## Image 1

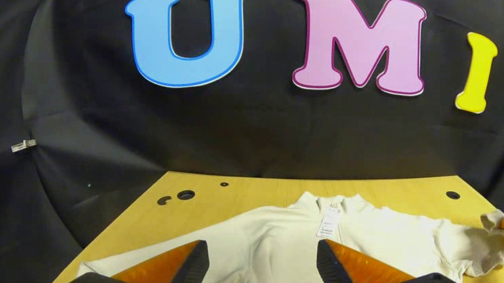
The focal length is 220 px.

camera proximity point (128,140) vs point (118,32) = point (118,32)
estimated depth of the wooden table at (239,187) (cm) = 60.1
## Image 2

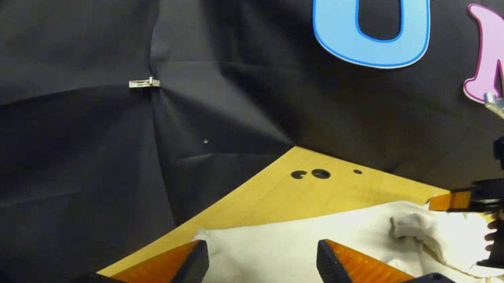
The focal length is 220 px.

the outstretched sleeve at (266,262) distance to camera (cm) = 26.9
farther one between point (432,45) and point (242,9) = point (242,9)
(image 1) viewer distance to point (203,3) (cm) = 40.1
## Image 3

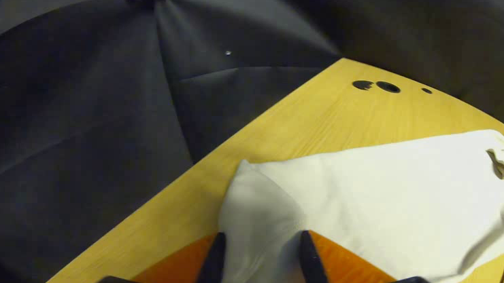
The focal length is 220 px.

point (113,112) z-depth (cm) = 38.9
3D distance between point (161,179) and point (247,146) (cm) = 38.3
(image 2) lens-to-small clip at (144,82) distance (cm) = 57.3
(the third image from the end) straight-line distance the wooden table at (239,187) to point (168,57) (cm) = 43.6
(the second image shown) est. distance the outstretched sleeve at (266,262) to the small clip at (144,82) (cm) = 60.6
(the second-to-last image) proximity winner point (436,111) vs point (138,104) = point (436,111)
